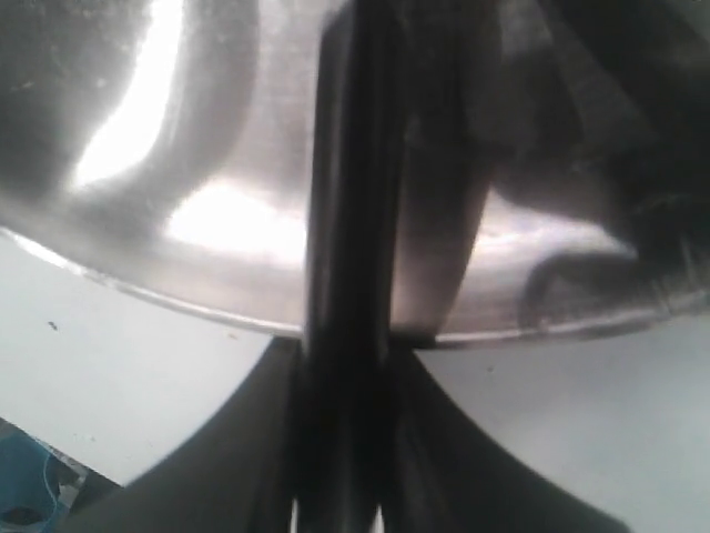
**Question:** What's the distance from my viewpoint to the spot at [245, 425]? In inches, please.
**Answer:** I'd estimate 2.9 in.

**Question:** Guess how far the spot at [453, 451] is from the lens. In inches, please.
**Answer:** The spot at [453, 451] sits about 2.7 in away.

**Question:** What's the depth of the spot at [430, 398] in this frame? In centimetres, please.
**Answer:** Around 8.3 cm.

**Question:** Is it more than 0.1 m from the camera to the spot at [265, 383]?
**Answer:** no

